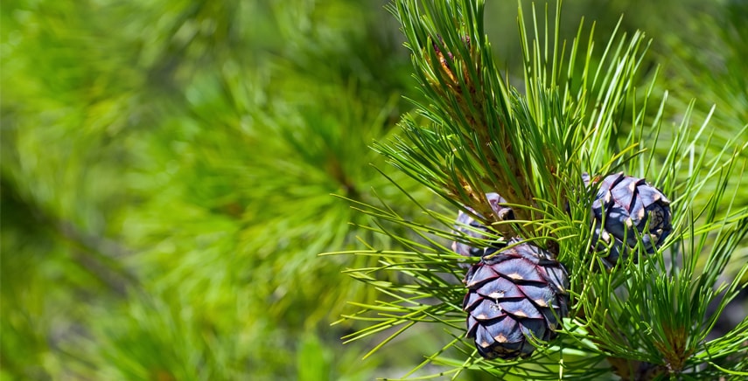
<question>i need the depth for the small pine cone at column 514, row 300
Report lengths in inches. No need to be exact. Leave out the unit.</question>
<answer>19</answer>
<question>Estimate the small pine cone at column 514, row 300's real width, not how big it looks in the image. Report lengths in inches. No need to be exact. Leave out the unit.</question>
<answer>2</answer>
